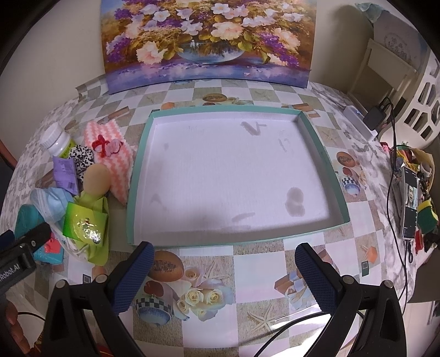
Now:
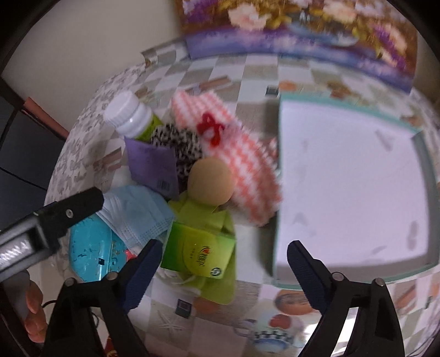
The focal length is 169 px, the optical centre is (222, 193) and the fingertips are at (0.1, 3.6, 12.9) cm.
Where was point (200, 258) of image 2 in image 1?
[84, 227]
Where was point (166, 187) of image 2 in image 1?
[72, 187]
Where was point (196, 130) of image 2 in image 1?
[92, 146]
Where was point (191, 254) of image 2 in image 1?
[79, 223]
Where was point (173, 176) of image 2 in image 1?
[75, 178]
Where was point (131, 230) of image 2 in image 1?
[48, 211]
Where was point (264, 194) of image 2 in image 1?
[127, 184]
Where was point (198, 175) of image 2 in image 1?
[87, 175]
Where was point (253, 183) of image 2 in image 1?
[123, 178]
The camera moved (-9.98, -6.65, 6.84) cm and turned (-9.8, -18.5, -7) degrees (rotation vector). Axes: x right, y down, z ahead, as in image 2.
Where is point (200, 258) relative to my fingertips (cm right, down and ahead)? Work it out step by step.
Same point in image 1: (84, 227)
Lens distortion: large, but it has little effect on this depth
With the camera's turn undone = (84, 227) rotated by (9.8, 18.5, 7) degrees = (158, 183)
Parallax in y = 183 - 258 = -75 px
Pixels from centre = 183 - 193 = -10 px
Depth = (focal length * move down - pixels from centre * move ahead) / parallax = (169 * (-6.65) - (-10) * 6.84) / (-75) = (-1123.85 - (-68.4)) / (-75) = -1055.45 / (-75) = 14.1 cm
Right of the camera ~ -2.0 cm
Down from the camera ~ 5.7 cm
From the fingertips = (right, down, depth) - fingertips = (-2.0, 5.7, 14.1) - (0.1, 3.6, 12.9) = (-2.1, 2.1, 1.2) cm
Is that point where the fingertips would close? no
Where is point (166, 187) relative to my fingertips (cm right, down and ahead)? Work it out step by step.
Same point in image 1: (72, 187)
Lens distortion: too large to triangulate
Depth ~ 17.8 cm
Right of the camera ~ -6.1 cm
Down from the camera ~ -0.6 cm
From the fingertips = (right, down, depth) - fingertips = (-6.1, -0.6, 17.8) - (0.1, 3.6, 12.9) = (-6.2, -4.2, 4.9) cm
Is that point where the fingertips would close? no
